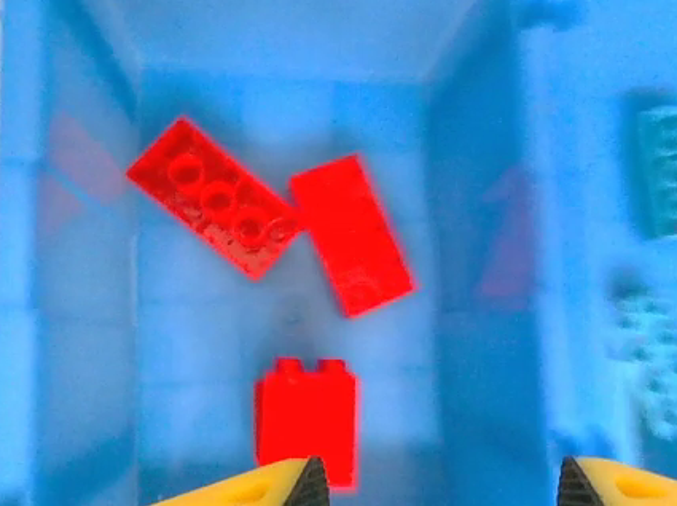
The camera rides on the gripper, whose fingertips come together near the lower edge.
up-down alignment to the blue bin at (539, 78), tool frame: 4 centimeters up.
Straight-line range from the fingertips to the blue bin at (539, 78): 14 centimeters.
